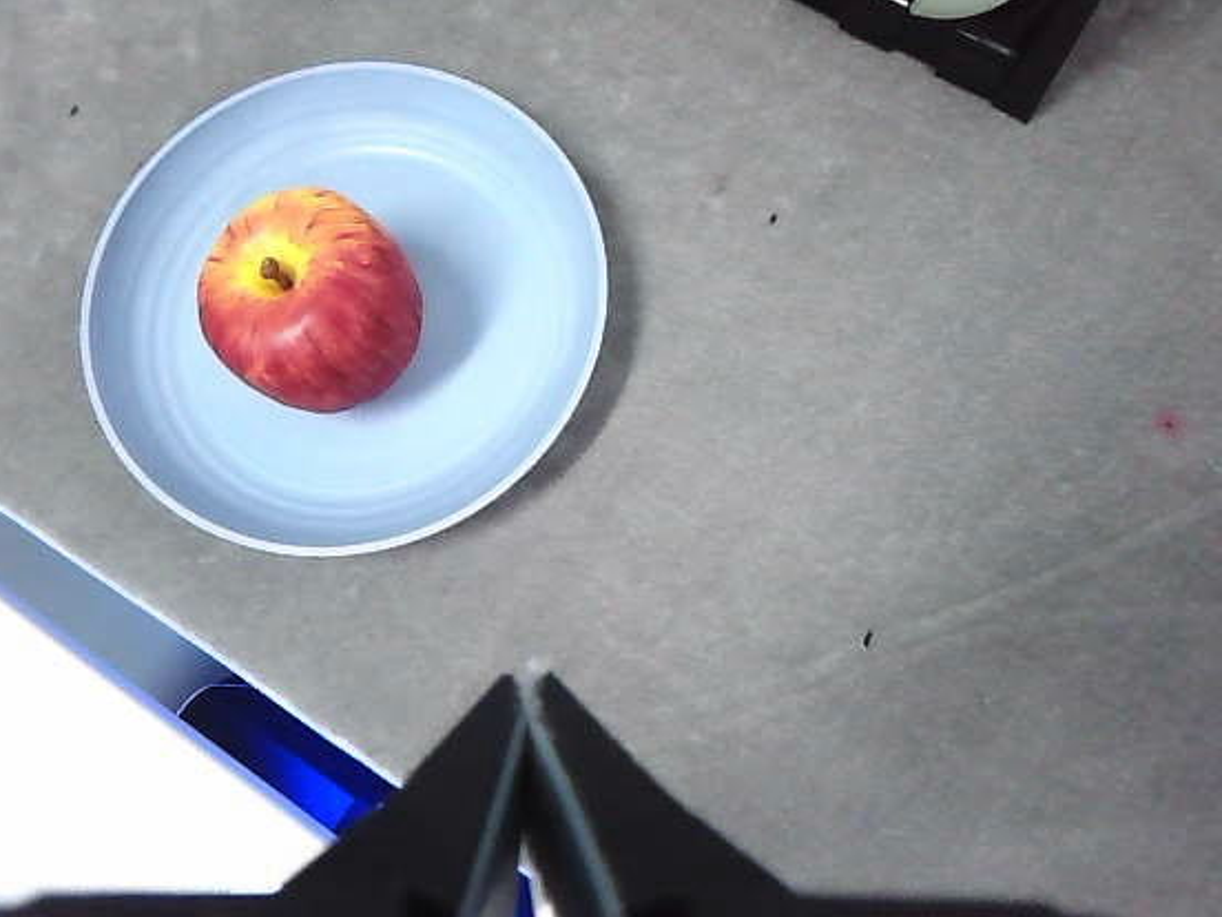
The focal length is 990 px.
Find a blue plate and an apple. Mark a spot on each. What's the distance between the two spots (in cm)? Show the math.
Blue plate: pixel (485, 209), depth ≈ 39.2 cm
Apple: pixel (308, 293), depth ≈ 32.3 cm
Gap in the image plane ≈ 7.2 cm
Depth gap = 39.2 - 32.3 = 6.9 cm
Distance = √(gap in the image plane² + depth gap²) = √(7.2² + 6.9²) = 10.0 cm
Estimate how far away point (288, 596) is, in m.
0.367
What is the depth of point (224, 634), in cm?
36.4
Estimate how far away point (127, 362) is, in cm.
37.6
